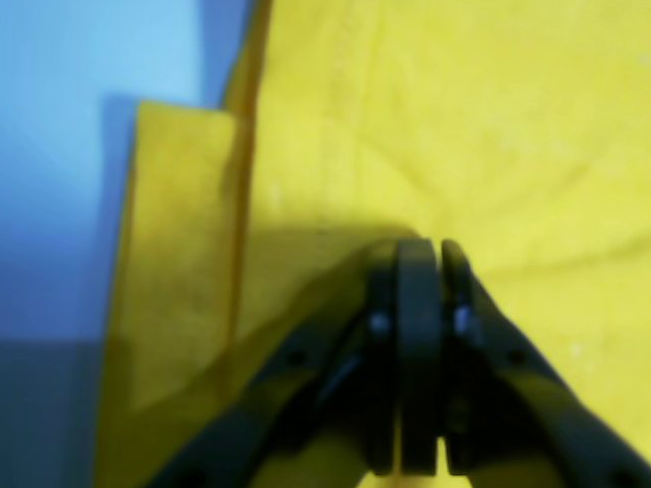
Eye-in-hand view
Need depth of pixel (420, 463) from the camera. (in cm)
around 9.4 centimetres
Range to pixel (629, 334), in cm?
around 13.5 centimetres
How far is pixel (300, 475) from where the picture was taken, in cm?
around 7.7 centimetres
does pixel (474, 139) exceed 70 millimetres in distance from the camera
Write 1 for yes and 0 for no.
1
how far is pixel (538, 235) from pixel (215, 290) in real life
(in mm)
around 79 millimetres
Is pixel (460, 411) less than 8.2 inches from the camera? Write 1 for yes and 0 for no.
1
